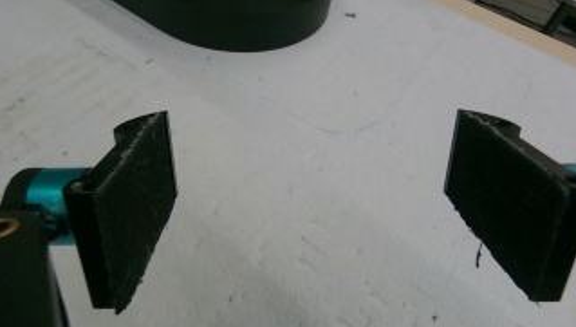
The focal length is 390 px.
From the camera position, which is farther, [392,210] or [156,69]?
[156,69]

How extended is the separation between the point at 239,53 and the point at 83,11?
0.114 m

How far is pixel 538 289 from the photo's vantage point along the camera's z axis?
0.082m

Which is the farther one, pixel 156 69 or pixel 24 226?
pixel 156 69

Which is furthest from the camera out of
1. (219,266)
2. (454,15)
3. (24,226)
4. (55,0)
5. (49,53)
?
(454,15)

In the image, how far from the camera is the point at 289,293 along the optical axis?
165mm

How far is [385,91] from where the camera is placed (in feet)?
0.842

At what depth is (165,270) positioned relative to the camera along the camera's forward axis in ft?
0.536

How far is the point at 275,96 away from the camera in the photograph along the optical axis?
0.239 metres

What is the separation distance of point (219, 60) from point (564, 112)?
236 mm

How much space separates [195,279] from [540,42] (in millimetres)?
341

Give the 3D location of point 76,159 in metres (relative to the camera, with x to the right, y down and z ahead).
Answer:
(-0.104, -0.002, 0.190)

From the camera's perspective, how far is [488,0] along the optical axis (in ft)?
5.726

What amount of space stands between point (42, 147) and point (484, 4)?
1929 millimetres

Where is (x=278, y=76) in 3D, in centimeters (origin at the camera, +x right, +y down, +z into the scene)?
(-0.6, -5.6, 25.1)

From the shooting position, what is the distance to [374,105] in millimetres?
247

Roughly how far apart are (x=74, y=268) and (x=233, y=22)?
6.51 inches

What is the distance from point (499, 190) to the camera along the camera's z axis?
0.093 m

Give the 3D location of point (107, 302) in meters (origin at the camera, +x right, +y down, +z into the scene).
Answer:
(-0.034, 0.026, 0.074)

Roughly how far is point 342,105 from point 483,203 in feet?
0.494

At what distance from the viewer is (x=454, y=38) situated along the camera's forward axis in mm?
309

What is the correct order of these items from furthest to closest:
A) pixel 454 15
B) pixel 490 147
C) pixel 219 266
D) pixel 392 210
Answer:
1. pixel 454 15
2. pixel 392 210
3. pixel 219 266
4. pixel 490 147
